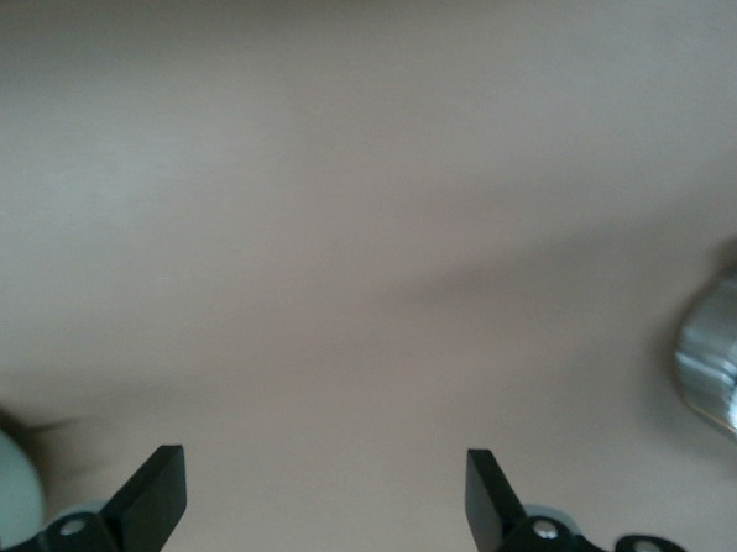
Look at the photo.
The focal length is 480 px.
range to the surface at 369,92 (centimetres):
48.7
distant one of the surface at 233,314, the surface at 513,529:
surface at 233,314
the surface at 360,363 camera range (centimetres):
55.1
the surface at 189,314 distance from lens (centimetres):
52.3
